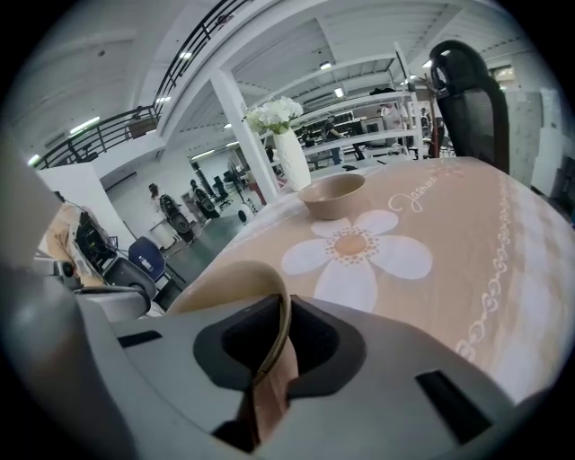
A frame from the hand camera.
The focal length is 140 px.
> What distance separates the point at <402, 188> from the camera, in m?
The point at <402, 188> lies at roughly 0.216 m from the camera.
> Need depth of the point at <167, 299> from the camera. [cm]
The z-distance from the camera to the point at <167, 299> is 142.3 cm.
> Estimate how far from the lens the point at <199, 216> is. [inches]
The distance between the lens and the point at <199, 216> is 172.1 in.
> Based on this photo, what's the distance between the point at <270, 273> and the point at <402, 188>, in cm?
The Euclidean distance from the point at <270, 273> to the point at <402, 188> measures 28.9 cm.
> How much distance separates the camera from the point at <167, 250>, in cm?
From the lens, the point at <167, 250> is about 345.8 cm away.
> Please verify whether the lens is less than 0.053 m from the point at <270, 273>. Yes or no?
No.
